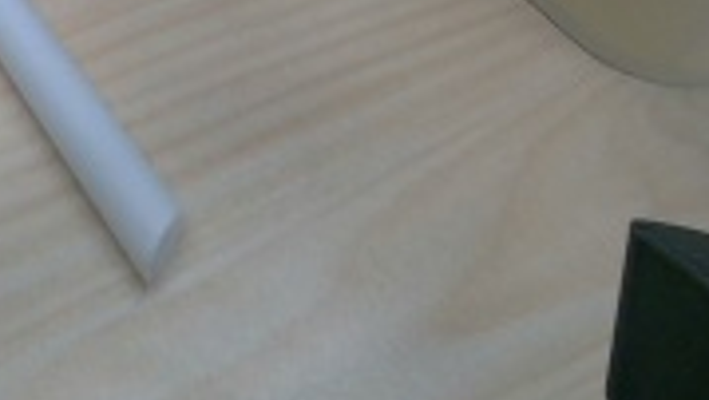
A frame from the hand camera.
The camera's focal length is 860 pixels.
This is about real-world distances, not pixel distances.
If I drew a straight line from point <200, 326> to point <112, 259>, how long would it be? Answer: 2.1 centimetres.
What's the camera's distance to point <433, 192>? Answer: 17.5 centimetres.
Depth to point <112, 259>, please. Answer: 15.2 centimetres.
So which is further, point <611, 136> or point <140, 247>? Answer: Point <611, 136>.
need distance point <140, 247> to point <433, 192> Answer: 6.1 centimetres.
